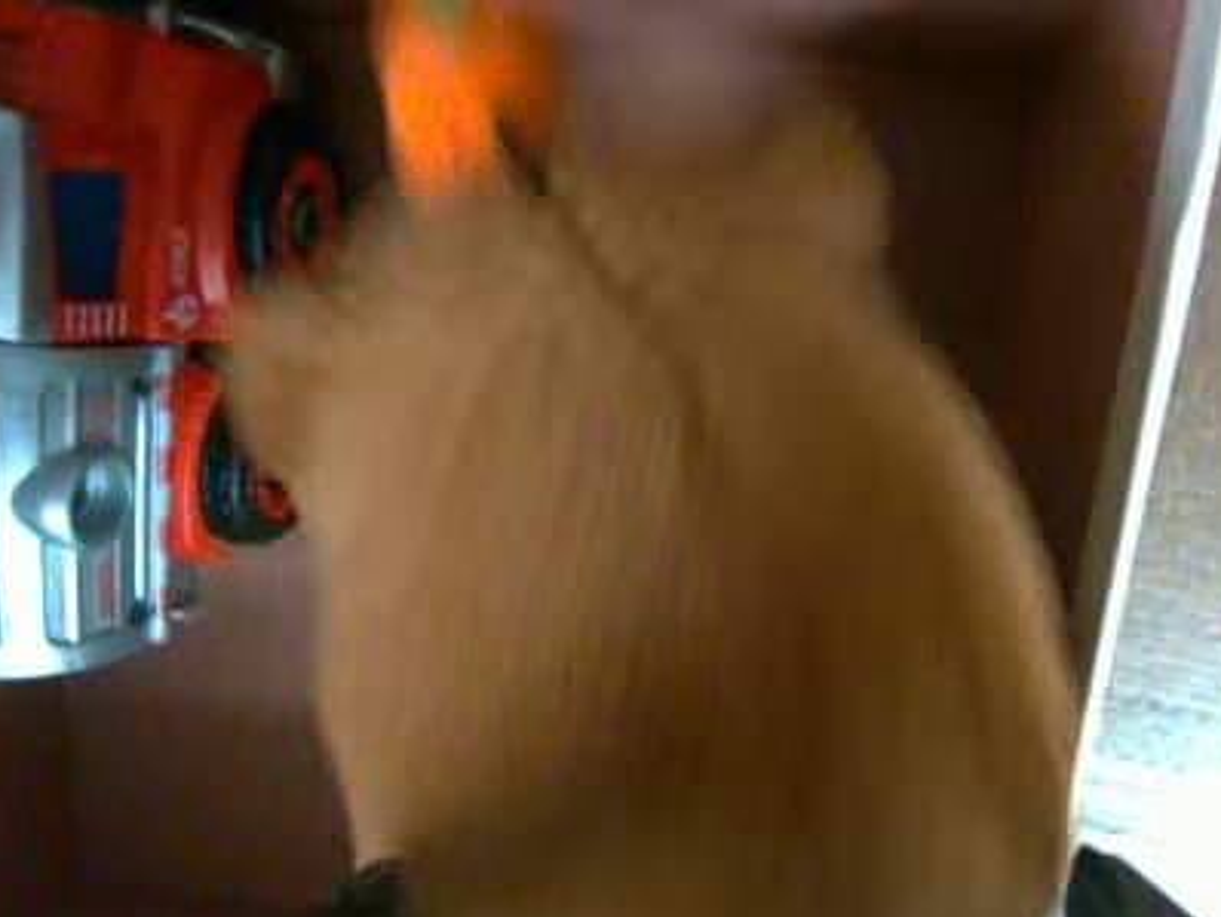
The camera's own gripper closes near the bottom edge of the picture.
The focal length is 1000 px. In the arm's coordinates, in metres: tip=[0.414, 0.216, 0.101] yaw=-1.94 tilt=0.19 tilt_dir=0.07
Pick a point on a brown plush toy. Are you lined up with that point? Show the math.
Brown plush toy: at (691, 584)
Spot straight below the gripper: (713, 913)
Offset right in the picture ≈ -0.004 m
Offset up in the picture ≈ 0.029 m
Picture right, in the arm's axes = (cos(yaw), sin(yaw)) = (cos(-1.94), sin(-1.94)) = (-0.361, -0.933)
Picture up, in the arm's axes = (-sin(yaw), cos(yaw)) = (0.933, -0.361)
Move = offset right × picture right + offset up × picture up = -0.004 × (-0.361, -0.933) + 0.029 × (0.933, -0.361) = (0.029, -0.007) m
Target = tip + move = (0.414, 0.216) + (0.029, -0.007) = (0.443, 0.209) m
Length of the move = √(0.029² + (-0.007)²) = 0.030 m
Lined up (within 0.02 m)? 0.030 ≥ 0.02, so no
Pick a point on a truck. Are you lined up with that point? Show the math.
Truck: at (19, 366)
Spot straight below the gripper: (713, 913)
Offset right in the picture ≈ -0.096 m
Offset up in the picture ≈ 0.048 m
Picture right, in the arm's axes = (cos(yaw), sin(yaw)) = (cos(-1.94), sin(-1.94)) = (-0.361, -0.933)
Picture up, in the arm's axes = (-sin(yaw), cos(yaw)) = (0.933, -0.361)
Move = offset right × picture right + offset up × picture up = -0.096 × (-0.361, -0.933) + 0.048 × (0.933, -0.361) = (0.079, 0.072) m
Target = tip + move = (0.414, 0.216) + (0.079, 0.072) = (0.493, 0.288) m
Length of the move = √(0.079² + 0.072²) = 0.107 m
Lined up (within 0.02 m)? 0.107 ≥ 0.02, so no
